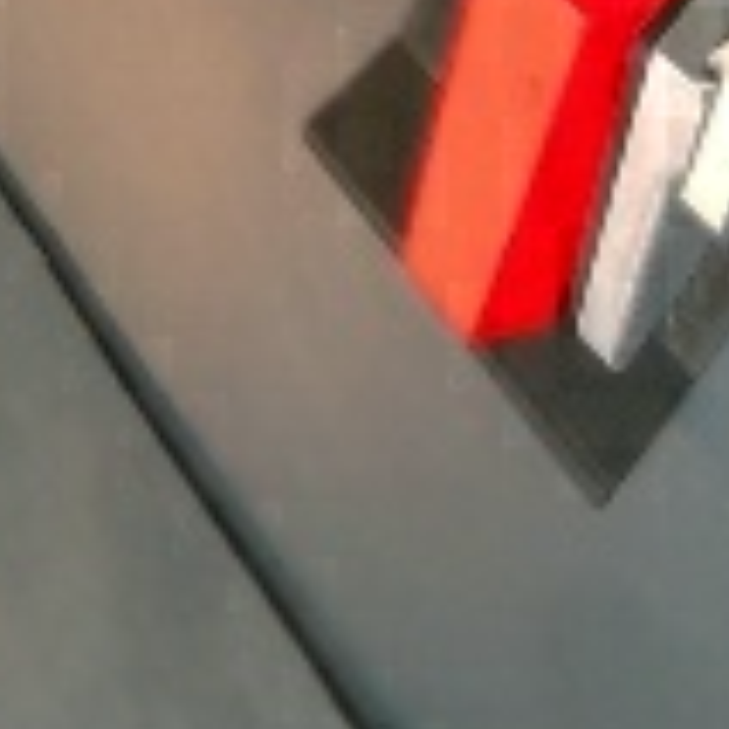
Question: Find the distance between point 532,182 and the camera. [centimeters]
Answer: 24.9 centimeters.

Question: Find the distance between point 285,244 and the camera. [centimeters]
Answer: 37.4 centimeters.

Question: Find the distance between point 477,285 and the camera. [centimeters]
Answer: 28.2 centimeters.

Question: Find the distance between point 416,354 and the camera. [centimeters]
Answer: 35.6 centimeters.

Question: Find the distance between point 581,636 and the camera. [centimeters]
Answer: 34.3 centimeters.

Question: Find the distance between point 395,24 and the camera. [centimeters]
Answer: 34.1 centimeters.

